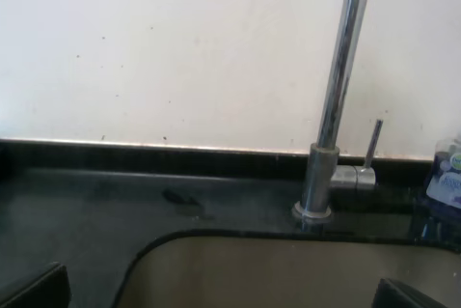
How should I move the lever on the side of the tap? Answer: Move it gently and gradually so that the water doesn't come out in a sudden rush.
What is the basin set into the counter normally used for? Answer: It is a sink, normally used for washing things and draining away the water.
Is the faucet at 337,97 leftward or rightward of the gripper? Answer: Right.
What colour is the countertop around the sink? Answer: The countertop is black.
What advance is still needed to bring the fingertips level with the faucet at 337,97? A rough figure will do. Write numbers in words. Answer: Thirty centimetres.
